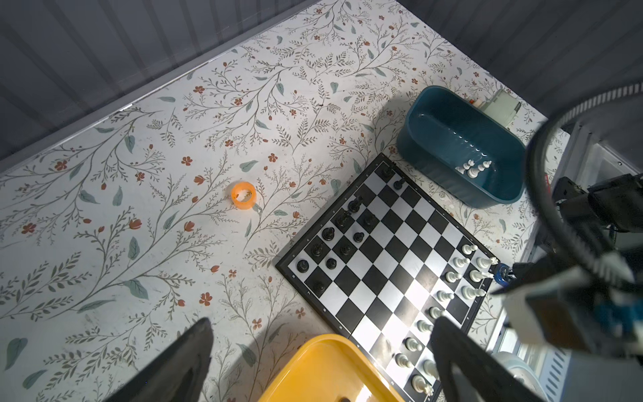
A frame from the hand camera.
Not the length, the width: how wide is the deep teal plastic tray at (447, 134)?

Roughly 17.2 cm

From this vantage point, how far off is the black-and-silver checked chessboard at (373, 296)?

Roughly 34.5 cm

What's the camera depth reading for the floral printed tabletop covering at (132, 253)?

Roughly 32.2 cm

Say the depth of the deep teal plastic tray at (447, 134).

Roughly 50.4 cm

